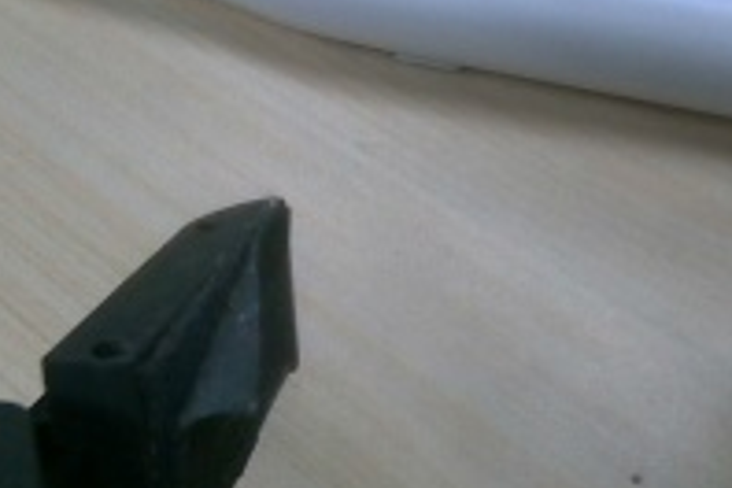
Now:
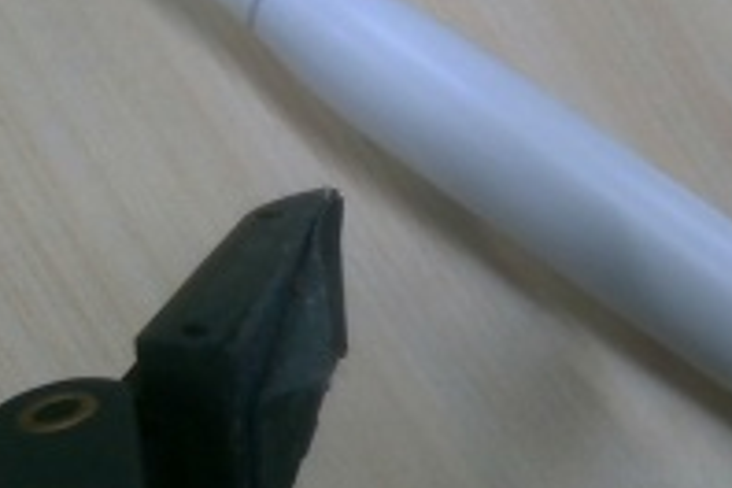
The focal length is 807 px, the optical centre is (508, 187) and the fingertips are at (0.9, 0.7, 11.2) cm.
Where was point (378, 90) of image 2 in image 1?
out of view
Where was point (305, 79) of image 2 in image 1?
[267, 14]
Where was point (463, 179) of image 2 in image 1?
[449, 30]
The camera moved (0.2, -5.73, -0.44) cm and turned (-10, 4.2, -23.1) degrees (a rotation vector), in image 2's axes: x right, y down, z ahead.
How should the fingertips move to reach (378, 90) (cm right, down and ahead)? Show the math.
Same point in image 1: out of view, so can't triangulate
Estimated depth ~ 14.2 cm
Right of the camera = (x - centre x) * depth / focal length = (378 - 508) * 14.2 / 807 = -2.3 cm
Down from the camera = (y - centre y) * depth / focal length = (90 - 187) * 14.2 / 807 = -1.7 cm
Offset = (right, down, depth) - fingertips = (-2.3, -1.7, 14.2) - (0.9, 0.7, 11.2) = (-3.2, -2.4, 3.0) cm
Between the fingers? no
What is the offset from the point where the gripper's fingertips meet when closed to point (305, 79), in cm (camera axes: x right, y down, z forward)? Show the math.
Same point in image 1: (267, 14)
Lens distortion: small
With the camera's turn undone = (267, 14) rotated by (10, -4.2, 23.1) degrees = (310, -246)
Shift in y = -246 - 79 = -325 px
Pixels from centre = -246 - 187 = -433 px
Depth = (focal length * move down - pixels from centre * move ahead) / shift = (807 * (-5.73) - (-433) * (-0.44)) / (-325) = (-4624.11 - 190.52) / (-325) = -4814.63 / (-325) = 14.8 cm
Right of the camera = (x - centre x) * depth / focal length = (305 - 508) * 14.8 / 807 = -3.7 cm
Down from the camera = (y - centre y) * depth / focal length = (79 - 187) * 14.8 / 807 = -2.0 cm
Offset = (right, down, depth) - fingertips = (-3.7, -2.0, 14.8) - (0.9, 0.7, 11.2) = (-4.6, -2.7, 3.6) cm
Between the fingers? no
